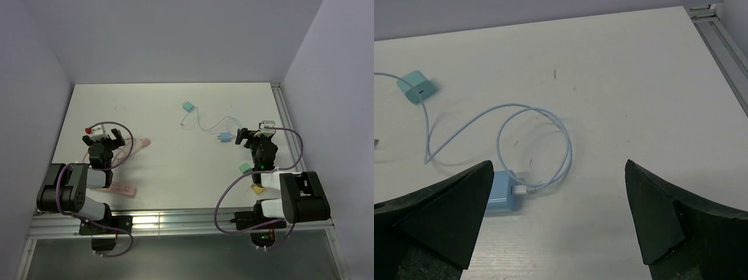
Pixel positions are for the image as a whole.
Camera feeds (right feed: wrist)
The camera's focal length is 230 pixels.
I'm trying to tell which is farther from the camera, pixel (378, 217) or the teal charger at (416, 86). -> the teal charger at (416, 86)
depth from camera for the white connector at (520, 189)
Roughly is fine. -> 24 cm
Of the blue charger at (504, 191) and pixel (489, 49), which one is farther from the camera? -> pixel (489, 49)
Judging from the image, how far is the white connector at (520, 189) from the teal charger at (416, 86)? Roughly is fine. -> 25 cm
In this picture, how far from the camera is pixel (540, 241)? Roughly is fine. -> 22 cm
